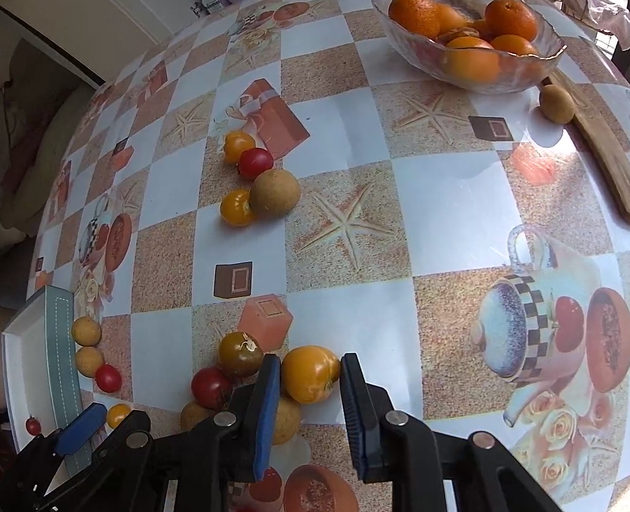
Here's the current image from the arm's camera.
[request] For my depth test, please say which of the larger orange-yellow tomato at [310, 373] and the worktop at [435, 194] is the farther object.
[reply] worktop
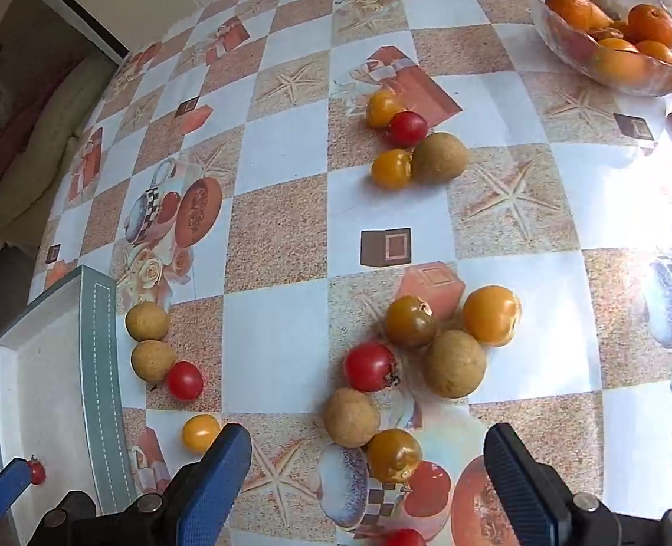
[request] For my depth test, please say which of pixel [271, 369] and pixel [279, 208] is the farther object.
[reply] pixel [279, 208]
